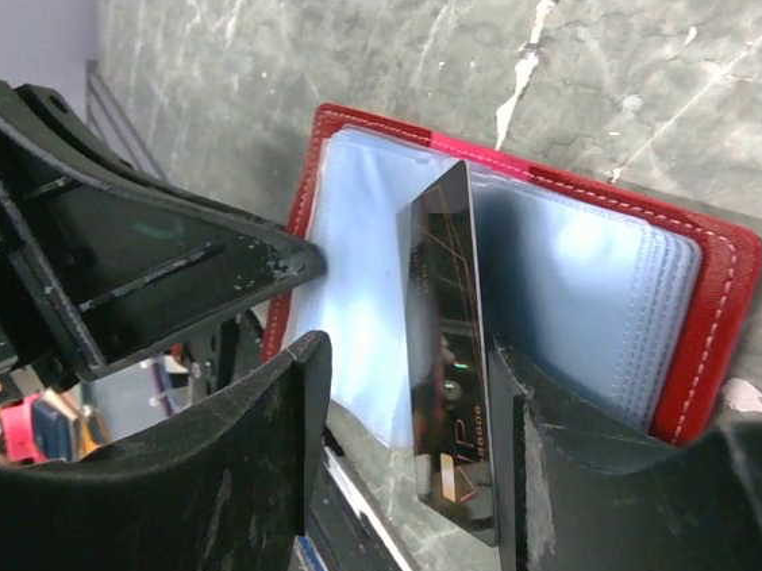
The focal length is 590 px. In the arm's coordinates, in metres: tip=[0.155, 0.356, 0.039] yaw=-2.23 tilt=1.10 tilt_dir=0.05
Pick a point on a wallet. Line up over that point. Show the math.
Wallet: at (618, 277)
Where the gripper would land: (428, 344)
Error right in the picture: about 0.048 m
Error up in the picture: about 0.021 m
Picture right, in the arm's axes = (cos(yaw), sin(yaw)) = (cos(-2.23), sin(-2.23)) = (-0.612, -0.790)
Picture up, in the arm's axes = (-sin(yaw), cos(yaw)) = (0.790, -0.612)
Move = error right * picture right + error up * picture up = 0.048 * (-0.612, -0.790) + 0.021 * (0.790, -0.612) = (-0.013, -0.051) m
Target = tip + move = (0.155, 0.356) + (-0.013, -0.051) = (0.142, 0.305) m
Length of the move = sqrt((-0.013)^2 + (-0.051)^2) = 0.053 m
Already lined up (within 0.02 m)? 0.053 >= 0.02, so no
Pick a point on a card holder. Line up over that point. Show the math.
Card holder: at (709, 261)
Where the gripper would land: (428, 344)
Error right in the picture: about 0.064 m
Error up in the picture: about 0.025 m
Picture right, in the arm's axes = (cos(yaw), sin(yaw)) = (cos(-2.23), sin(-2.23)) = (-0.612, -0.790)
Picture up, in the arm's axes = (-sin(yaw), cos(yaw)) = (0.790, -0.612)
Move = error right * picture right + error up * picture up = 0.064 * (-0.612, -0.790) + 0.025 * (0.790, -0.612) = (-0.019, -0.066) m
Target = tip + move = (0.155, 0.356) + (-0.019, -0.066) = (0.136, 0.290) m
Length of the move = sqrt((-0.019)^2 + (-0.066)^2) = 0.069 m
Already lined up (within 0.02 m)? 0.069 >= 0.02, so no
